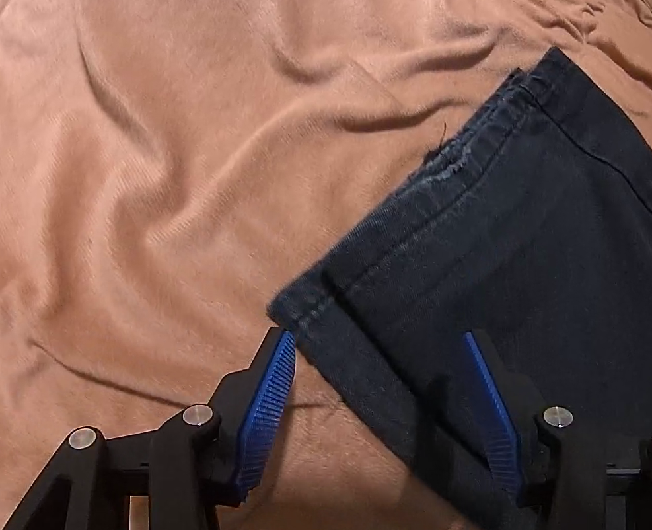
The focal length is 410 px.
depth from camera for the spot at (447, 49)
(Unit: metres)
It's about 0.206 m away.
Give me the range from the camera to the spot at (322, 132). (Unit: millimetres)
Estimated at 183 mm.
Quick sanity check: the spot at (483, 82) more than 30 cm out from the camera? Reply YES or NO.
NO
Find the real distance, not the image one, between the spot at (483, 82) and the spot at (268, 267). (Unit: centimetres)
Looks like 16.5 cm.
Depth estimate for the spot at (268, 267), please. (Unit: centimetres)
Estimated at 15.5 cm.
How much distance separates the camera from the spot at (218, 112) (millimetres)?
About 177 mm from the camera.
